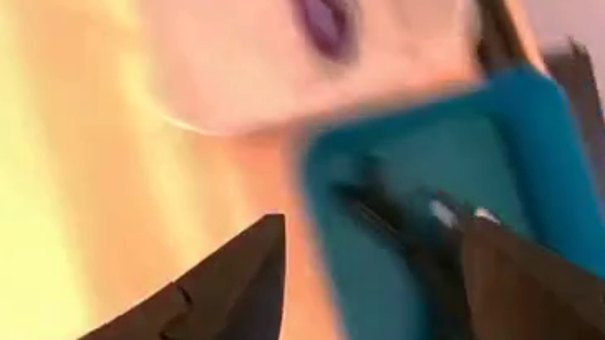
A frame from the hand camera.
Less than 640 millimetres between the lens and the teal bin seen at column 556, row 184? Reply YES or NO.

YES

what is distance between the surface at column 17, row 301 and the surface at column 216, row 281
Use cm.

I get 24.8 centimetres.

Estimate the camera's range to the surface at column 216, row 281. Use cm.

Roughly 7.6 centimetres.

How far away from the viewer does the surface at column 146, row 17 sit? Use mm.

Its depth is about 294 millimetres.

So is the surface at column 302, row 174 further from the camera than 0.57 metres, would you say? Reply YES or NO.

NO

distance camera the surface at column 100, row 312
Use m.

It's 0.280 metres away.

